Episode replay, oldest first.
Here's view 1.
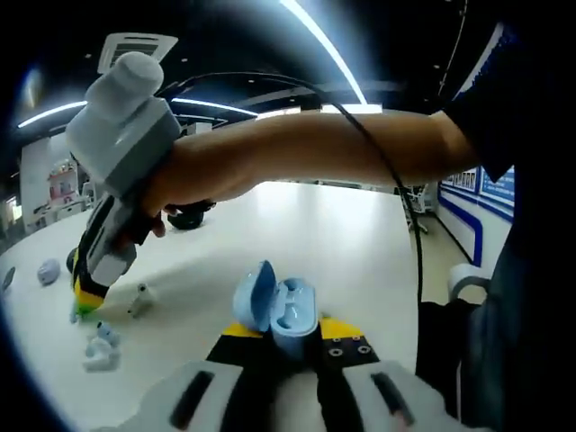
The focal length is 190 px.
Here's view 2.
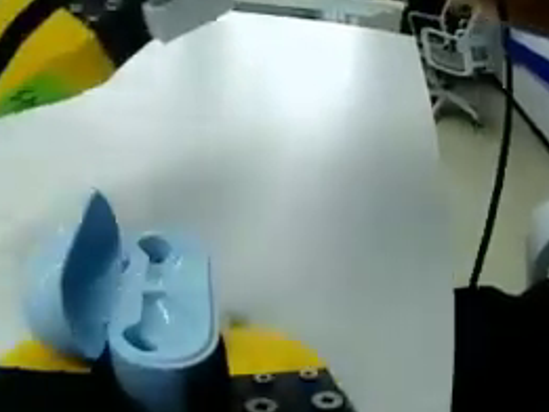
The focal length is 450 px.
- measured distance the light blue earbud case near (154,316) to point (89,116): 224 millimeters
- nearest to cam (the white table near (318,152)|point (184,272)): point (184,272)
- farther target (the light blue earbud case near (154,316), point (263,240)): point (263,240)
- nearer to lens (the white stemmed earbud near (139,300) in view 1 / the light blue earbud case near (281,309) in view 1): the light blue earbud case
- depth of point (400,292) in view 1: 148 millimeters
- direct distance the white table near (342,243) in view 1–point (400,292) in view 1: 119 millimeters
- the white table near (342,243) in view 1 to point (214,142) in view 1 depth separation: 140 millimeters
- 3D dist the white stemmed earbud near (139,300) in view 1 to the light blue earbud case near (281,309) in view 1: 136 millimeters
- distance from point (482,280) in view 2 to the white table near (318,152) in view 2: 1341 millimeters
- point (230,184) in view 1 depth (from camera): 133 millimeters
